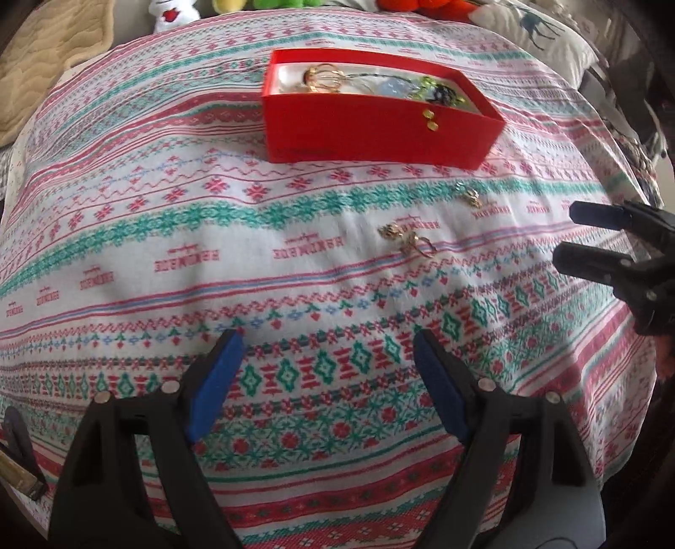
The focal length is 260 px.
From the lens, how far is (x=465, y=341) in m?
0.12

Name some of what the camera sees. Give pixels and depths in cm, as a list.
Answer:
- red box [371, 127]: 15.3 cm
- gold earrings [407, 241]: 15.2 cm

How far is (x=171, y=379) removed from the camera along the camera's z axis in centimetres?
10.6

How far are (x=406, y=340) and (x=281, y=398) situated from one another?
6.9 centimetres

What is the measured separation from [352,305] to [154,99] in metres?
0.28

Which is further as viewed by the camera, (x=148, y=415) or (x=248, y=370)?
(x=248, y=370)

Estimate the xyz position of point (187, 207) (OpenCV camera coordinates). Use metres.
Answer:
(-0.083, -0.035, 0.136)

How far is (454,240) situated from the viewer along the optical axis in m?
0.16

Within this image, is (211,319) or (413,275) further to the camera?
(413,275)

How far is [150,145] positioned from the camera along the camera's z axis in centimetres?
16.1

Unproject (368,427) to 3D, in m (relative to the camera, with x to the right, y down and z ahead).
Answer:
(0.019, 0.071, 0.098)

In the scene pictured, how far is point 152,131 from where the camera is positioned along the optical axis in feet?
0.55

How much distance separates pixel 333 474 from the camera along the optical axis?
8.6cm

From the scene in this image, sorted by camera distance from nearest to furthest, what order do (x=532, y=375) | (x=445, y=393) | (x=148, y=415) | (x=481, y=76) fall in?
(x=148, y=415), (x=445, y=393), (x=532, y=375), (x=481, y=76)

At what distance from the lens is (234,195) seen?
0.15 meters

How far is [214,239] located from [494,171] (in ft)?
0.77

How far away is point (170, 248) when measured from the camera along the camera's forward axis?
127 mm

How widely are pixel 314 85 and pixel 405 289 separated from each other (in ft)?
0.51
